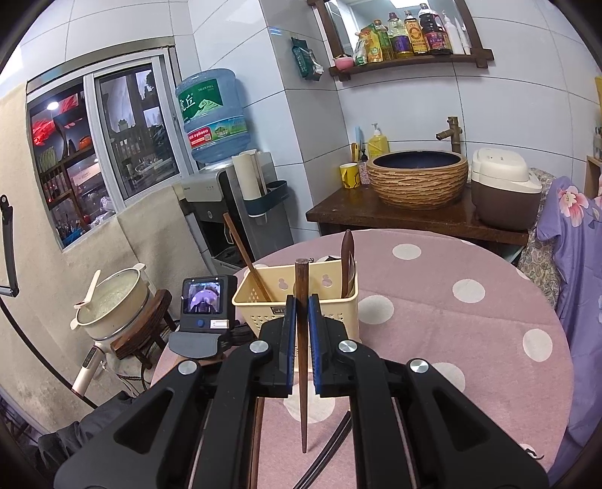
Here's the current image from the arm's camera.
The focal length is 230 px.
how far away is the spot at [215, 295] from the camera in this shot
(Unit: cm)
29.6 centimeters.
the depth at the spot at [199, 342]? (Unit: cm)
24.5 centimeters.
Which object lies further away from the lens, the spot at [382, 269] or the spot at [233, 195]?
The spot at [233, 195].
